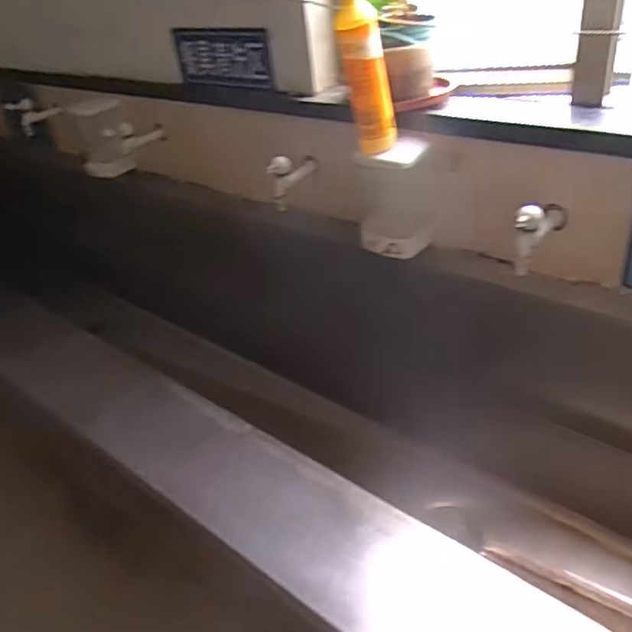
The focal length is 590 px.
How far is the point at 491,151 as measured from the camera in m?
0.960

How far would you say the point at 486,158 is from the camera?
96.7cm

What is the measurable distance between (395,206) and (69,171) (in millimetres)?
1613

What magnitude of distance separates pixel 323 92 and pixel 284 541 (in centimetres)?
80.5

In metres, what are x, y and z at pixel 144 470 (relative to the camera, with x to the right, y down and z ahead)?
(-0.296, 0.268, 1.024)

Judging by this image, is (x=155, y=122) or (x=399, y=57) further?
(x=155, y=122)

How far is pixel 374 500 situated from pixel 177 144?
1.053 metres

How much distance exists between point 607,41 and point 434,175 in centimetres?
30.9

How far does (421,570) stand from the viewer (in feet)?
2.760

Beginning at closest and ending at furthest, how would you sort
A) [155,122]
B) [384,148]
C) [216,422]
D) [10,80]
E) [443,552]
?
[443,552] < [384,148] < [216,422] < [155,122] < [10,80]

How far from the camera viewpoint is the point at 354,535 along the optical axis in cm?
87.8

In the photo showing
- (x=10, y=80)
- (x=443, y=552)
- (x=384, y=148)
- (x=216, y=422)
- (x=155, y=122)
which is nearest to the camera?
(x=443, y=552)

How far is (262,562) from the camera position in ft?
2.828

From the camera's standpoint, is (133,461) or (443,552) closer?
(443,552)

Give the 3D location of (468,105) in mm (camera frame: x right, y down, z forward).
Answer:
(255, -351, 989)

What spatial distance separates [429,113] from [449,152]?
0.083m

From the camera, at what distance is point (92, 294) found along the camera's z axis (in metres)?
2.320

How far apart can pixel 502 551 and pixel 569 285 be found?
0.487 m

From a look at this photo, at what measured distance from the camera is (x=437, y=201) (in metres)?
1.033

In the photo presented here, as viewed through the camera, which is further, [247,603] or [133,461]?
[247,603]

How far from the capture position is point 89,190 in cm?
215.5

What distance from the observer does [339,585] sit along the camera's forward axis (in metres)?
0.815

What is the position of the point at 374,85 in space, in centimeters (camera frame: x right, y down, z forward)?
(9.0, -35.3, 90.7)
